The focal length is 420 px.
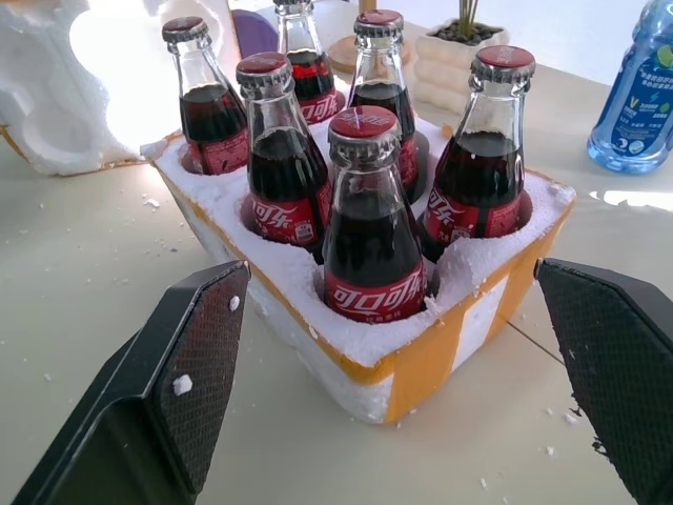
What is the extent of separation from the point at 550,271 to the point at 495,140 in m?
0.120

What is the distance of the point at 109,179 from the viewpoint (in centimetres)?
47.5

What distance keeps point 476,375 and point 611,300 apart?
0.211 meters

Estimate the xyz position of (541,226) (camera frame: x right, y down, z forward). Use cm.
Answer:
(10.9, -1.4, 21.6)

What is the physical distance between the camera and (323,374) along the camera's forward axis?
0.759 ft

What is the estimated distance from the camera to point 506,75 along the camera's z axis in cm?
17.8

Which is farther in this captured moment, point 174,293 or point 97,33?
point 97,33

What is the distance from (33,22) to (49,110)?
82 millimetres

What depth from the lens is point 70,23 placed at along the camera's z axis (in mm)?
378

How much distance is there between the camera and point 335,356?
18.2cm

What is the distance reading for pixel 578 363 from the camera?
0.276 feet

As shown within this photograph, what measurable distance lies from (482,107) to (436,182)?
4.7cm

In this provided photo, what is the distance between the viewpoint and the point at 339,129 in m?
0.159

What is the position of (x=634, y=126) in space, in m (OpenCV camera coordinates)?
(0.280, -0.117, 0.380)

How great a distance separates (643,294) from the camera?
7.3cm

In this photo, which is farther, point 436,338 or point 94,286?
point 94,286

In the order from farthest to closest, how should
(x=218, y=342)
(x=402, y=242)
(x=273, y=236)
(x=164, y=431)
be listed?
(x=273, y=236) > (x=402, y=242) > (x=218, y=342) > (x=164, y=431)

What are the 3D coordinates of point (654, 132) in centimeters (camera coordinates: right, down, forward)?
(29.6, -11.1, 37.7)

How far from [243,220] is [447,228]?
118mm

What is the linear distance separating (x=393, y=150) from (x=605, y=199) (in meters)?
0.322

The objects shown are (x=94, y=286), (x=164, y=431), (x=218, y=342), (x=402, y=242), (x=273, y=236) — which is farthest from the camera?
(x=94, y=286)

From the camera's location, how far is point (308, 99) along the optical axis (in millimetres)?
311

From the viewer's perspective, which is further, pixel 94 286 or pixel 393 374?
pixel 94 286
